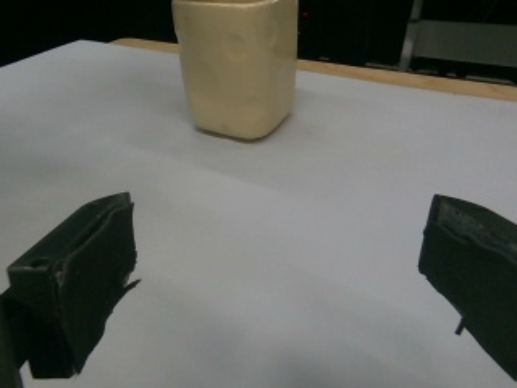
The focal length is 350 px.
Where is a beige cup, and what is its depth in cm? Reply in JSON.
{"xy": [236, 34], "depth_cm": 24.9}
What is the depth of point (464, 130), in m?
0.303
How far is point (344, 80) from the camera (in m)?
0.409
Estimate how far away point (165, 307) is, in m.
0.184
